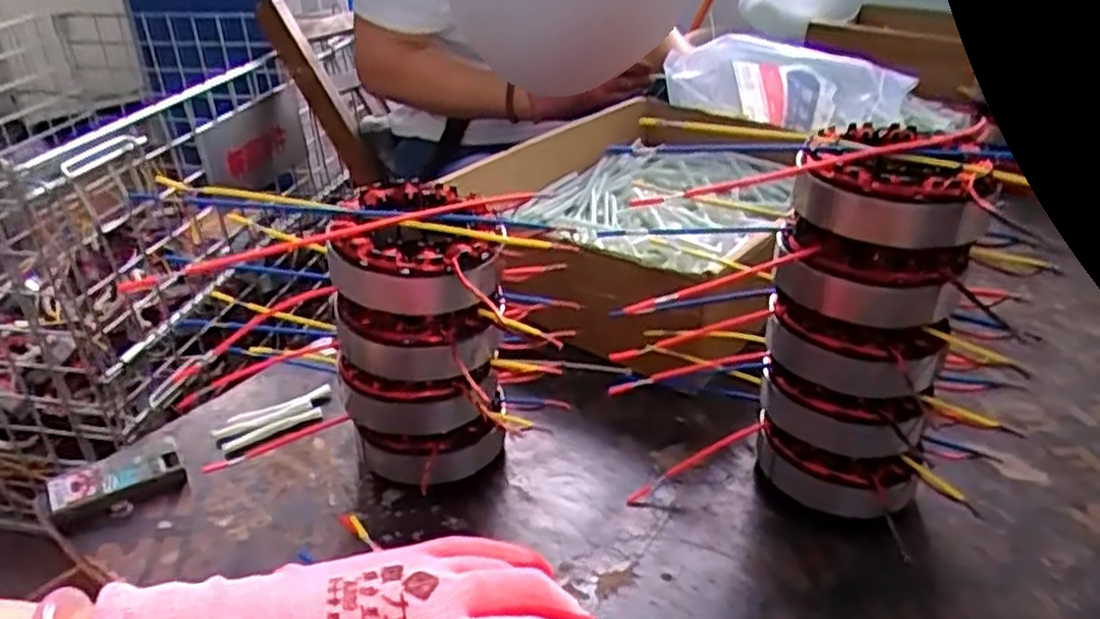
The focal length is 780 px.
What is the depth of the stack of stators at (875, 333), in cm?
40.5
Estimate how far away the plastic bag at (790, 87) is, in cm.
73.5
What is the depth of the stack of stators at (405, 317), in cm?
41.5
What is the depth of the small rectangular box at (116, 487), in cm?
43.5
